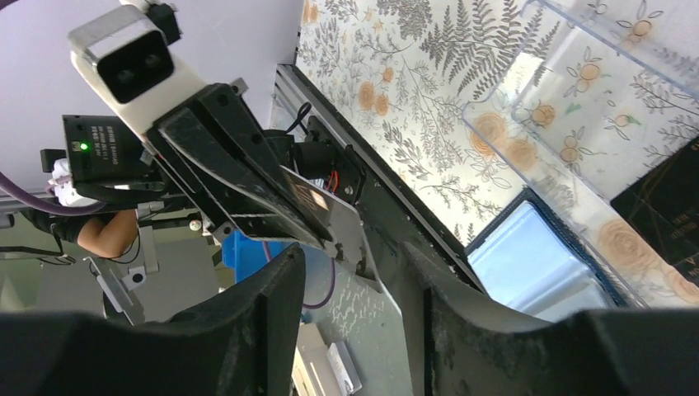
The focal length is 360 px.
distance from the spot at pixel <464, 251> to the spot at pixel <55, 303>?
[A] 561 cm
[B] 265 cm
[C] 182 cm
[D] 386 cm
B
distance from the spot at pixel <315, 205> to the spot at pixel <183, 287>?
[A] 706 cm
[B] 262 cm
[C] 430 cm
B
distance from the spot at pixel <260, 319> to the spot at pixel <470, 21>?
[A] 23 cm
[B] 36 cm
B
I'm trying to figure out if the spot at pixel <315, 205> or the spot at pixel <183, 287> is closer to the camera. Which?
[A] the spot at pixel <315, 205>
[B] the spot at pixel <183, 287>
A
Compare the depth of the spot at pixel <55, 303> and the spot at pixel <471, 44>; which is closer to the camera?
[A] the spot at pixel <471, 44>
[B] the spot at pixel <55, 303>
A
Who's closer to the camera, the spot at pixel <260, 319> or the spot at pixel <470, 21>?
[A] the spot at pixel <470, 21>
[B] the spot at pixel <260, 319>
B
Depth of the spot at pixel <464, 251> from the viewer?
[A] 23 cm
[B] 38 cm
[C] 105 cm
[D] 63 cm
B
